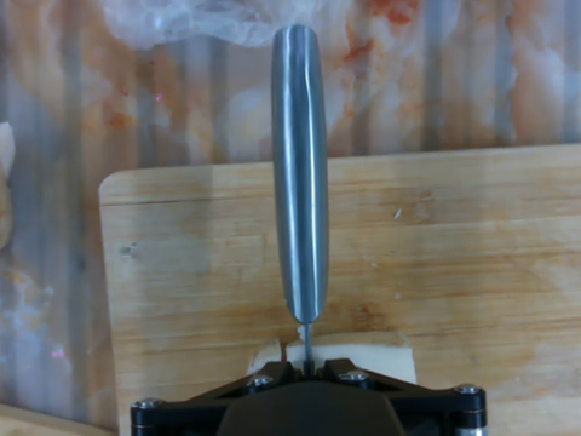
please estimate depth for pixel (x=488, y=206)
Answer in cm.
29.4 centimetres.
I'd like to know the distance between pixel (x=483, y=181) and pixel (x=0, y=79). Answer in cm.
27.0 centimetres.
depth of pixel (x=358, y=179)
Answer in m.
0.294 metres.
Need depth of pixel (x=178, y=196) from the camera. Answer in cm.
29.5 centimetres.
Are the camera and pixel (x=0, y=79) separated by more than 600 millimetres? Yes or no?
No.
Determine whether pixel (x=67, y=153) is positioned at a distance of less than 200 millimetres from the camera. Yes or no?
No.
